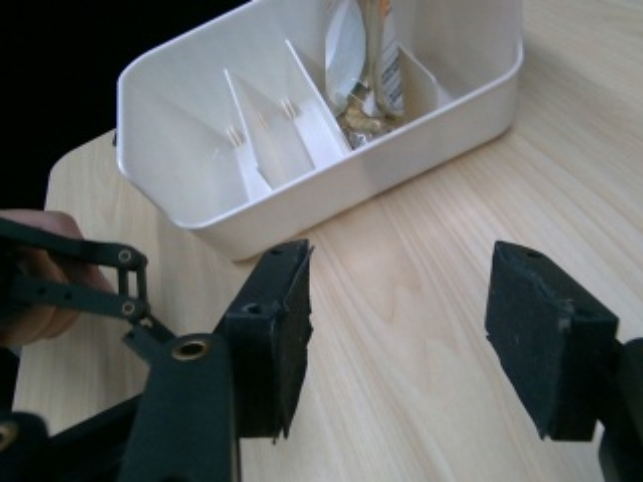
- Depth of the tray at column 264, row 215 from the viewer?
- 0.254 metres
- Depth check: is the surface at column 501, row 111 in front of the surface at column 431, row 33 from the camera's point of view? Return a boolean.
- true
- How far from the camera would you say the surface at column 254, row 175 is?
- 0.339 metres
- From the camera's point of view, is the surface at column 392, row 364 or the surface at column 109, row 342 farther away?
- the surface at column 109, row 342
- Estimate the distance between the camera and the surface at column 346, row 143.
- 0.244 metres
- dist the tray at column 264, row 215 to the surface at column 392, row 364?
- 0.109 metres
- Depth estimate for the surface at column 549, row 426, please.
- 0.072 metres
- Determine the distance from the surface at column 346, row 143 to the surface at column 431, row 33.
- 0.158 metres
